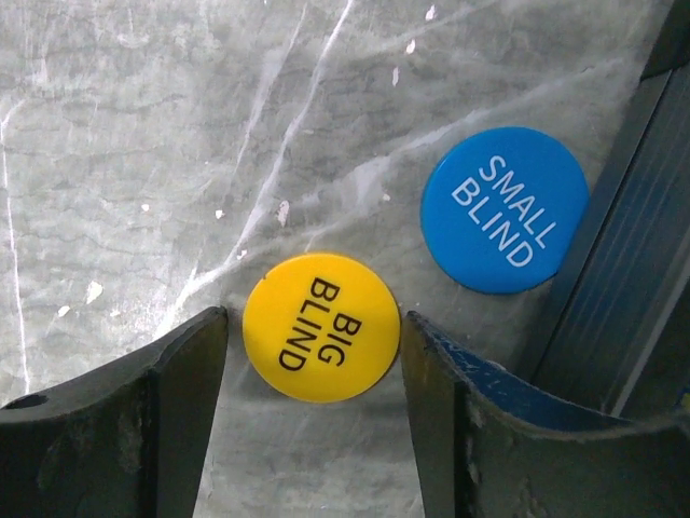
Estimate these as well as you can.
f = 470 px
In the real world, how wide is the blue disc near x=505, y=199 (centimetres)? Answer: Maybe 4.7 cm.
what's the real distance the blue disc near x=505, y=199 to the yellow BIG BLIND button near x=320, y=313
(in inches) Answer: About 2.6 in, straight-line.
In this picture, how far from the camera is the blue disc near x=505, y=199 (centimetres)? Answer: Approximately 13.9 cm.
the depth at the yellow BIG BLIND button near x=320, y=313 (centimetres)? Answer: About 14.5 cm.
